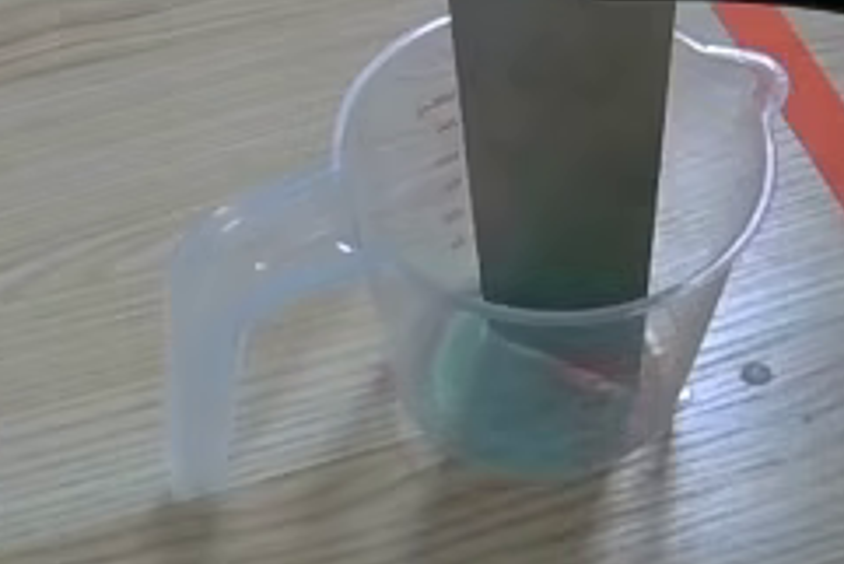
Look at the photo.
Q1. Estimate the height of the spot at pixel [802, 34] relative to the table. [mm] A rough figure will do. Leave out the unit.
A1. 0

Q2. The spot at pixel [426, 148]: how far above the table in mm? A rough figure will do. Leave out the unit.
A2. 55

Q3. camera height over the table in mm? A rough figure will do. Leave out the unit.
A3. 304

